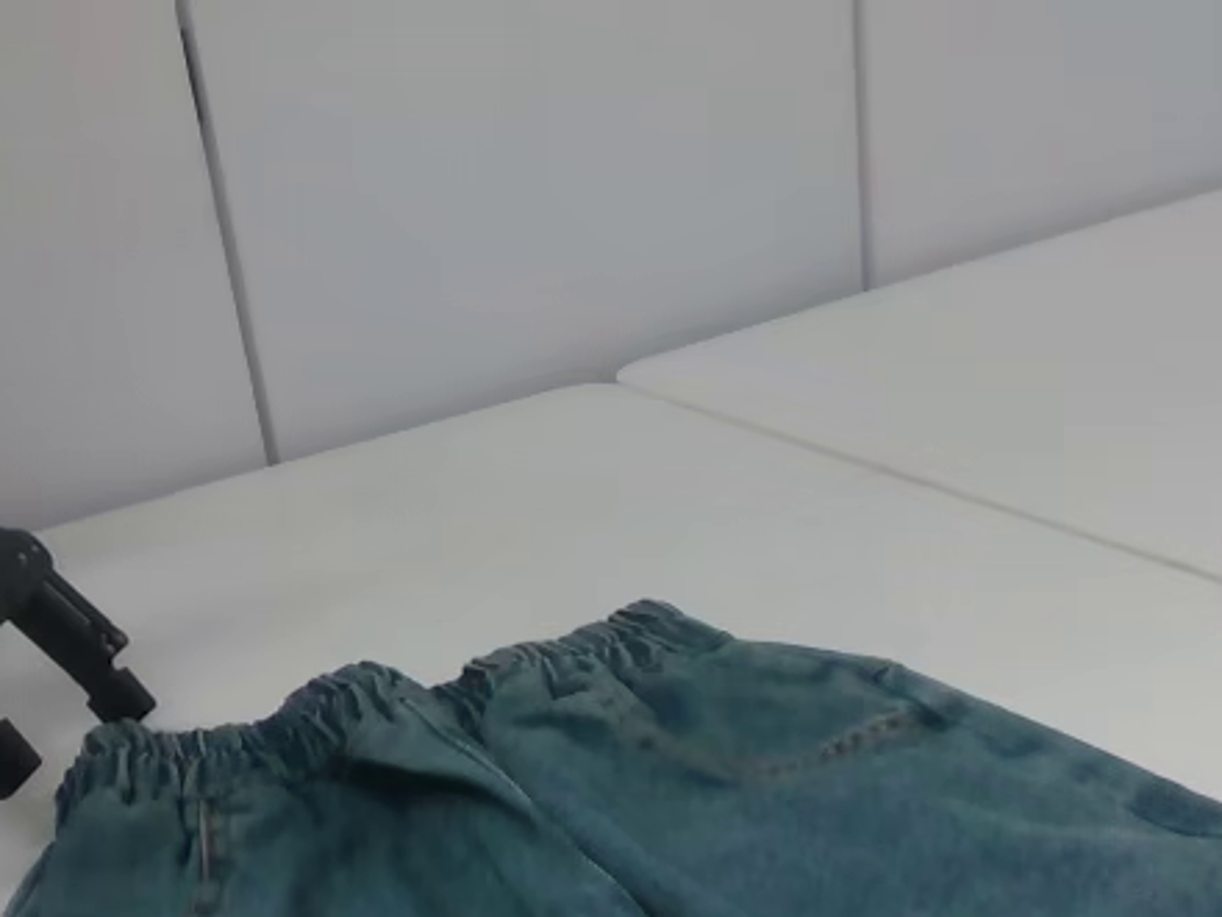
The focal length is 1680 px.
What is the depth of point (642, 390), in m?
0.91
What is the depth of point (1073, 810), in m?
0.45
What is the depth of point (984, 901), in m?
0.42
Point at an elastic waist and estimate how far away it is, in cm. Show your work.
Location: (301, 729)
Endpoints: (61, 788), (711, 629)
Size in the image = sqrt((711 - 61)^2 + (788 - 629)^2) = 669 px
Actual size ≈ 23.2 cm
Distance = focal length * actual size / size in the image = 1680 * 23.2 / 669 = 58.3 cm
